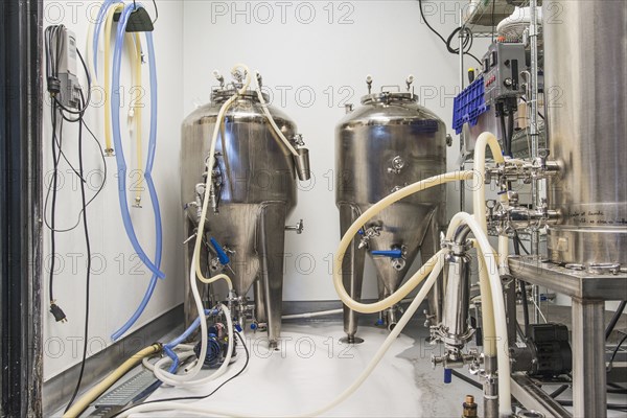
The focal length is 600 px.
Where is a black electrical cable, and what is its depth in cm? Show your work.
Location: (87, 274)
Edges: (68, 409), (80, 92)
Size in pixels = sqrt((80 - 68)^2 + (409 - 92)^2) = 317 px
Actual size: about 137.9 cm
Depth = focal length * actual size / size in pixels = 600 * 137.9 / 317 = 261.0 cm
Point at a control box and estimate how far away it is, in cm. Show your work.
Location: (68, 70)
Edges: (66, 28), (70, 108)
Size in pixels = sqrt((70 - 66)^2 + (108 - 28)^2) = 80 px
Actual size: about 31.7 cm
Depth = focal length * actual size / size in pixels = 600 * 31.7 / 80 = 237.8 cm
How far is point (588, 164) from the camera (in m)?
1.768
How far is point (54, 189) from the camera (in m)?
2.385
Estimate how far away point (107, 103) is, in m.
2.755
